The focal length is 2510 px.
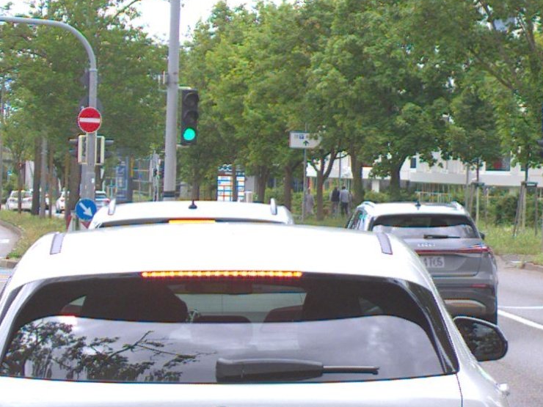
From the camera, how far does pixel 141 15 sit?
66366 millimetres

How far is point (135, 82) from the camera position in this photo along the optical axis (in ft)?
215

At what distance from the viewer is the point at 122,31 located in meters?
66.0

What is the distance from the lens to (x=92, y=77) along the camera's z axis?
64.5 metres

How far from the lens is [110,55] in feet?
219

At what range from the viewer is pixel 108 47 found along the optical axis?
65891 millimetres
